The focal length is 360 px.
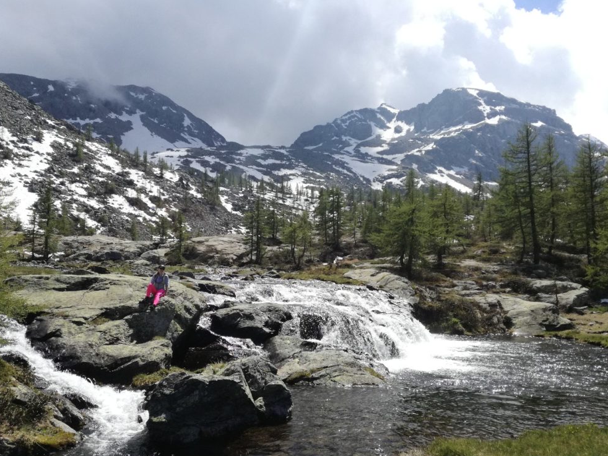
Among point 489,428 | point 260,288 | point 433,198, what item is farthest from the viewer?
point 433,198

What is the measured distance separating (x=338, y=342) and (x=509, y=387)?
10.0m

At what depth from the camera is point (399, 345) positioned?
2556 cm

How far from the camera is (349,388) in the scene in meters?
15.7

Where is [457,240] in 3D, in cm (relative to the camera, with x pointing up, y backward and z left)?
(-191, -5492, -2334)

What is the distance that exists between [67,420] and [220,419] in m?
4.75

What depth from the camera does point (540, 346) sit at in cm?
2606

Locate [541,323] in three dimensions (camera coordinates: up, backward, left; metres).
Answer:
(-8.55, -32.21, -21.11)

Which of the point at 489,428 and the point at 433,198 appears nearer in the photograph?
the point at 489,428

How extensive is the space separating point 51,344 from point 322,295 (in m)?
21.7

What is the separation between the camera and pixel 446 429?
11.7 meters

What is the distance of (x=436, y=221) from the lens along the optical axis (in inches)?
2012

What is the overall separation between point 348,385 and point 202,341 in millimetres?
8926

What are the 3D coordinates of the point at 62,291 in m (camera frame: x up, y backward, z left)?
(-3.53, -19.95, 13.35)

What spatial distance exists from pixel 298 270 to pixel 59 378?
5120cm

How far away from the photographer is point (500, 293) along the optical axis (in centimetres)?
4021

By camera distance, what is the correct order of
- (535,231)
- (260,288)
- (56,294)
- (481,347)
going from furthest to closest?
(535,231)
(260,288)
(481,347)
(56,294)

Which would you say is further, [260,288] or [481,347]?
[260,288]

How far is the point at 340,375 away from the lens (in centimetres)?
1683

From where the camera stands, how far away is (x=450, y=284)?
43.4m

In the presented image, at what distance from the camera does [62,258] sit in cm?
6487

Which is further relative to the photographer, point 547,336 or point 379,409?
point 547,336

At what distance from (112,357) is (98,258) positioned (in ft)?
193
